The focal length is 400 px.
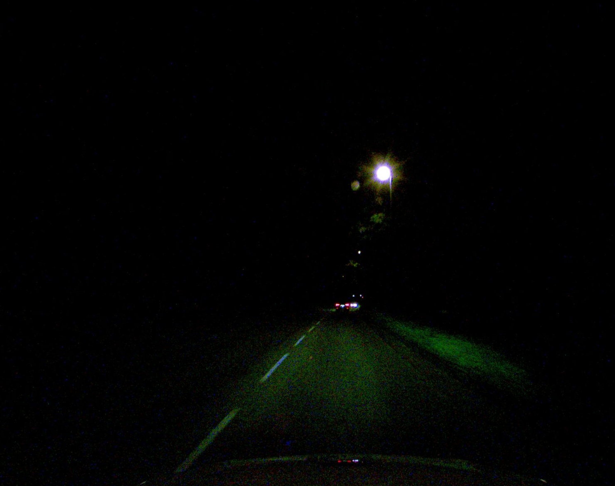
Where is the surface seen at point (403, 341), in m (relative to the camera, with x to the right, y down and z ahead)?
(3.33, 3.34, 13.64)

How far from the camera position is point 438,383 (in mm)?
6829

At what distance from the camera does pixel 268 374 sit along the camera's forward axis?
8.03 metres

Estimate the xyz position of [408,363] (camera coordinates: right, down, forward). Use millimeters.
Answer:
(2391, 2795, 9209)

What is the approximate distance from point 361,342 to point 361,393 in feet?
25.1

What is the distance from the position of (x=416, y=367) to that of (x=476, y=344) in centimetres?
163

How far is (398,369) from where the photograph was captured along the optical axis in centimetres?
839

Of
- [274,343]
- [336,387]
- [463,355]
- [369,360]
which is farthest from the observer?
[274,343]

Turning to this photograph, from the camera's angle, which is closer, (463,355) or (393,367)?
(463,355)

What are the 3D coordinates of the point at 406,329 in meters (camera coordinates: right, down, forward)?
(3.31, 2.83, 13.20)

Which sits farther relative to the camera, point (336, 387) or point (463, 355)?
point (463, 355)

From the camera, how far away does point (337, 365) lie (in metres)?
9.17

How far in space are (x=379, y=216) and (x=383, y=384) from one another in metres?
19.4

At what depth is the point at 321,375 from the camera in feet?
25.4

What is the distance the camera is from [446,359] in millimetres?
8435

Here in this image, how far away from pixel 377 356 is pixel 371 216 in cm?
1811

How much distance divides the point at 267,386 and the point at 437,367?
3865mm

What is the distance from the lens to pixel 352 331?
1889 centimetres

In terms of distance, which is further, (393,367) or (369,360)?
(369,360)

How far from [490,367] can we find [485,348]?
2.48ft

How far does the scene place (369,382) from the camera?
23.5 feet

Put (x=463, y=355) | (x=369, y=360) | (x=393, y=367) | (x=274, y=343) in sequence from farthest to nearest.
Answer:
(x=274, y=343)
(x=369, y=360)
(x=393, y=367)
(x=463, y=355)

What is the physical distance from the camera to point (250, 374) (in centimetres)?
808
